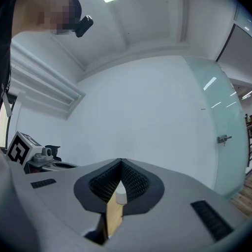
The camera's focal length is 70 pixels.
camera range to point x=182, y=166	66.0 centimeters
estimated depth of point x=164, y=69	91.0 centimeters
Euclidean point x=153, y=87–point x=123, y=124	65.3 centimeters
